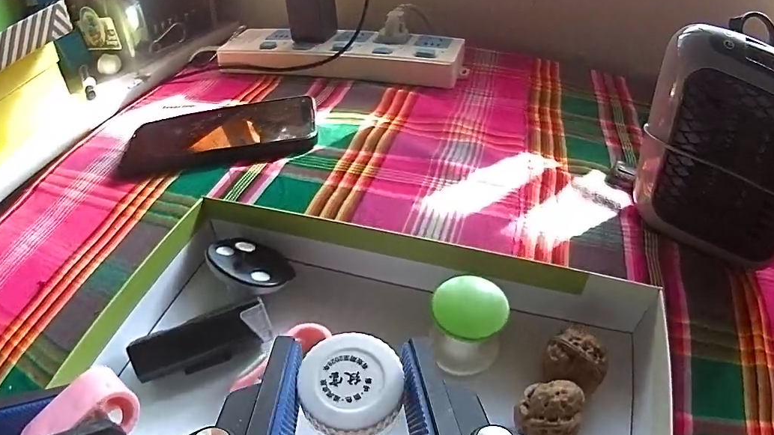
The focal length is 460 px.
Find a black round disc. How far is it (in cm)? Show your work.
Position in the image: (249, 263)
Edge pixels: (206, 253), (294, 275)
Apparent span = √((294 − 206)² + (275 − 253)²) = 91 px
Real span ≈ 4.7 cm
Distance from the camera = focal length × real span / apparent span = 460 × 4.7 / 91 = 23.8 cm
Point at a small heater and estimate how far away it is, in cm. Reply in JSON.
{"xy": [736, 144], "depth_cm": 17.8}
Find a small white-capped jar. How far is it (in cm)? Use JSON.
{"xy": [348, 383], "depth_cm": 10.9}
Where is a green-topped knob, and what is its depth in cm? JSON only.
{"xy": [468, 320], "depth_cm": 17.9}
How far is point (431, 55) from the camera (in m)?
0.39
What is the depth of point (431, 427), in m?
0.08
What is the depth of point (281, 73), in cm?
45.1
